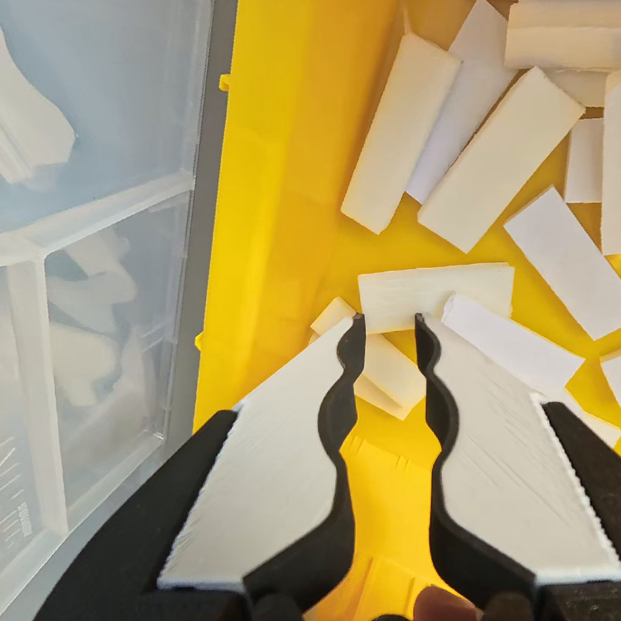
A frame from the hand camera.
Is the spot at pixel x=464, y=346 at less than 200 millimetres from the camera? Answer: Yes
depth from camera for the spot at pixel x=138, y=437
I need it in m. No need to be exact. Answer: Close to 0.28 metres.
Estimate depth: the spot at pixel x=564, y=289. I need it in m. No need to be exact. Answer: Estimated at 0.13 metres.
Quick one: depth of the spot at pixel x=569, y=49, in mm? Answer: Around 103 millimetres.
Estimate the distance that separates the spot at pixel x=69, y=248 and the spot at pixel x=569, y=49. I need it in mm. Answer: Around 171 millimetres.
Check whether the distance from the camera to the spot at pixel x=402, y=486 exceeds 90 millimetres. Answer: Yes
